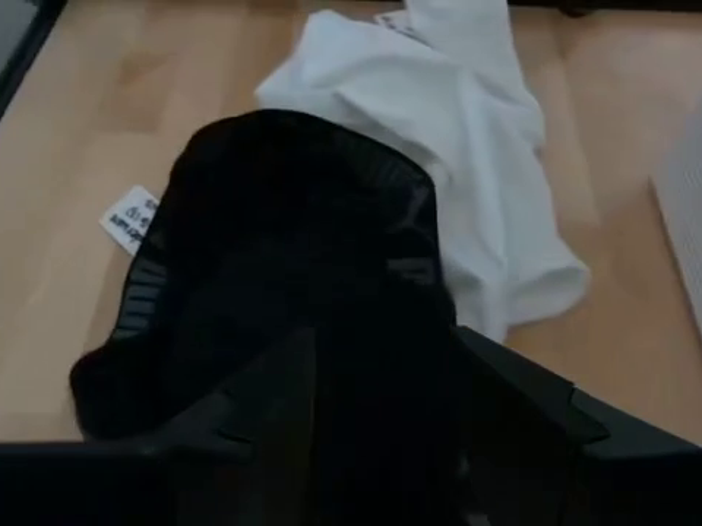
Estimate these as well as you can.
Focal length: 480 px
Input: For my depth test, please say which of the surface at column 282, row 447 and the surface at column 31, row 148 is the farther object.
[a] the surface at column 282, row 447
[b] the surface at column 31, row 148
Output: [b]
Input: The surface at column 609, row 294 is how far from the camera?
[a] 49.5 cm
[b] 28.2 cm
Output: [b]
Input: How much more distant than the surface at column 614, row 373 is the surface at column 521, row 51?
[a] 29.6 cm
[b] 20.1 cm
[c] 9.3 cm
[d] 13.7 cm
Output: [d]
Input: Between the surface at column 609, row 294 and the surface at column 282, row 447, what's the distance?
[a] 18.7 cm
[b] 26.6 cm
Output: [b]
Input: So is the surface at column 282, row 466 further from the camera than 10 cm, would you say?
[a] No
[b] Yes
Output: [a]
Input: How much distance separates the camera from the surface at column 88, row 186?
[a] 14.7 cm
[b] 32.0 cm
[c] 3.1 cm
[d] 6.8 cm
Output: [b]
